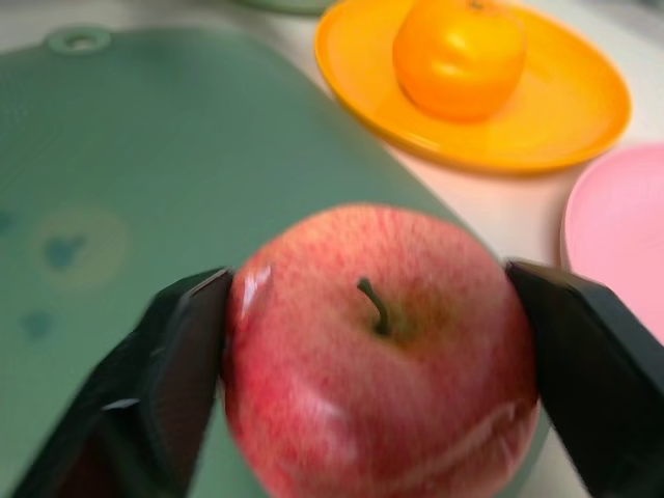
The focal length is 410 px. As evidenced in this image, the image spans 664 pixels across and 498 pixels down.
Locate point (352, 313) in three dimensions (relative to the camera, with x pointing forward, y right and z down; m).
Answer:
(0.085, 0.005, 0.014)

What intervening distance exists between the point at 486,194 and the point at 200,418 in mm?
190

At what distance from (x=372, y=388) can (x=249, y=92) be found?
0.217 metres

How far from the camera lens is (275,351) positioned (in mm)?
78

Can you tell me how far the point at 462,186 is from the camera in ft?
0.719

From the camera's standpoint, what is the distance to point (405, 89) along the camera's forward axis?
0.251m

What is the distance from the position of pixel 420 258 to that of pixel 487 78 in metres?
0.173

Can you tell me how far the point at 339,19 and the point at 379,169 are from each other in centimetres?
14.5

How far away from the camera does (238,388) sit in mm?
80

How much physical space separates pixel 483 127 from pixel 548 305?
0.640 ft

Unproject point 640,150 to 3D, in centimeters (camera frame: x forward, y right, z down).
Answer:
(23.4, 18.2, -5.6)

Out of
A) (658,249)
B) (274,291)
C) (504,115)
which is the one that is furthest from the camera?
(504,115)

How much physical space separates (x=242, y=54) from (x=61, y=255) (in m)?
0.174

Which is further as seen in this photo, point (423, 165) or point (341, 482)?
point (423, 165)

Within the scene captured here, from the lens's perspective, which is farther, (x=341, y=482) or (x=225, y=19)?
(x=225, y=19)

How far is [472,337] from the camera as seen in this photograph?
0.264 ft

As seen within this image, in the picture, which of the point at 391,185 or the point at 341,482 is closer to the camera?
the point at 341,482

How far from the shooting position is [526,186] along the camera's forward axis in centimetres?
22.3

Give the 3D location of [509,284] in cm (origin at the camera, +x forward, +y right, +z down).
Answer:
(8.8, 4.0, 0.8)

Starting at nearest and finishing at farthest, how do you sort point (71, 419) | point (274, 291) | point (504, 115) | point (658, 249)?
point (71, 419) < point (274, 291) < point (658, 249) < point (504, 115)

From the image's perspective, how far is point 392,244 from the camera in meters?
0.094

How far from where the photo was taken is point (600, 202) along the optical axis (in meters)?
0.213

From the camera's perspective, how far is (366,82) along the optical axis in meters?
0.262
